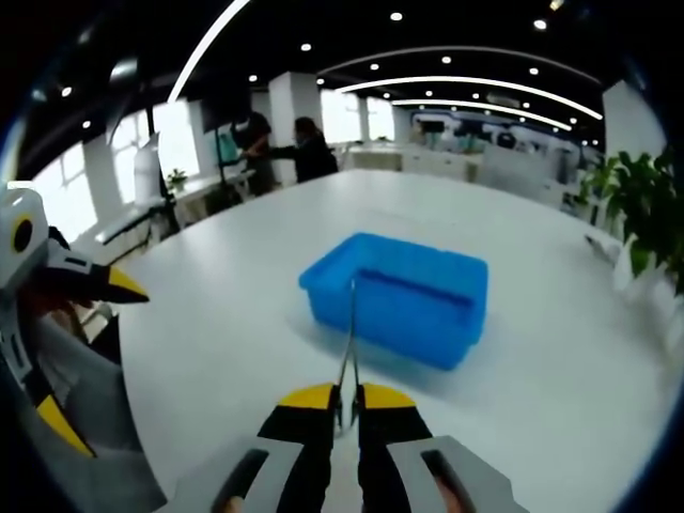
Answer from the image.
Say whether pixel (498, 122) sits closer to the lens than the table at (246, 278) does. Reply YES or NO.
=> NO
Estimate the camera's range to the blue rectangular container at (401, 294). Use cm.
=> Approximately 26.3 cm
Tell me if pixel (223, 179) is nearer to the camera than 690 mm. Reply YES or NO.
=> NO
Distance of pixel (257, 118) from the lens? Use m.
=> Approximately 2.032 m
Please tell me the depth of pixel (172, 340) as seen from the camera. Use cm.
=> Approximately 21.6 cm
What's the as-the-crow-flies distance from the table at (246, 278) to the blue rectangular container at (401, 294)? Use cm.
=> Approximately 22.5 cm
